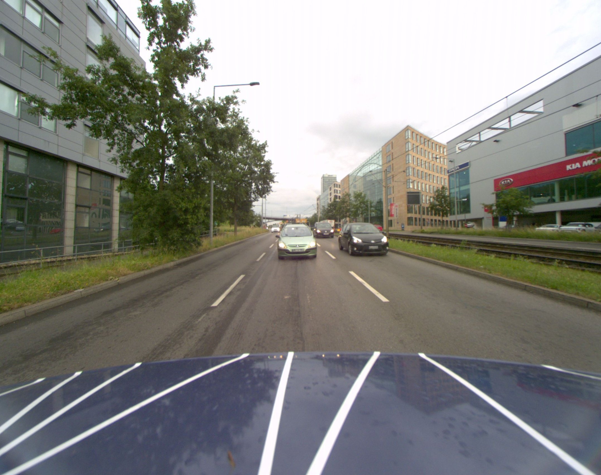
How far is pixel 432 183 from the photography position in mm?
77805

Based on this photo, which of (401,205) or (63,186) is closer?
(63,186)

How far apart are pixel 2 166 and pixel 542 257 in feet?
97.4

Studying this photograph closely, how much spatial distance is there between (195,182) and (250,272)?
26.6ft

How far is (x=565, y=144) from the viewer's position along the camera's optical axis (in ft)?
107

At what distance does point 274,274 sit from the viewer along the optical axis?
8.51 metres

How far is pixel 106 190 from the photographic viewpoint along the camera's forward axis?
23397mm

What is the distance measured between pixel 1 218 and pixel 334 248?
2062cm

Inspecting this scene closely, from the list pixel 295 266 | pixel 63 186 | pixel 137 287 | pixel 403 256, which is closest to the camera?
pixel 137 287

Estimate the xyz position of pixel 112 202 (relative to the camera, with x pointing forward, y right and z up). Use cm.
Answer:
(2411, -1846, 344)

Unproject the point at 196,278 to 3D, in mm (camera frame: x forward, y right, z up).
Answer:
(8089, -3351, -1284)

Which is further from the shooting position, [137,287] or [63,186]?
[63,186]

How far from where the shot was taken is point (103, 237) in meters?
23.1

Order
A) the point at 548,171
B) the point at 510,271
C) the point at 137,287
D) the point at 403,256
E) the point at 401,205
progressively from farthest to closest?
the point at 401,205, the point at 548,171, the point at 403,256, the point at 510,271, the point at 137,287

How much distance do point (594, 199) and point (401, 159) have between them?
156 feet

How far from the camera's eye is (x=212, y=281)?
7580mm

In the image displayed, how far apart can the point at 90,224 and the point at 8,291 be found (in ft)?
65.3

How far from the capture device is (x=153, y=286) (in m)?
7.20

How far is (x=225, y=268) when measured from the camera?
9812 millimetres

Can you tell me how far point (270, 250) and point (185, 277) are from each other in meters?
8.00

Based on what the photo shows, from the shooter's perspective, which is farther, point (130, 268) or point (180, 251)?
point (180, 251)

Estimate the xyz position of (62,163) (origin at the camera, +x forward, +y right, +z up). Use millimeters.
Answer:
(18857, -18533, 5771)

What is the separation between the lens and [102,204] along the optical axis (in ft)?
75.0
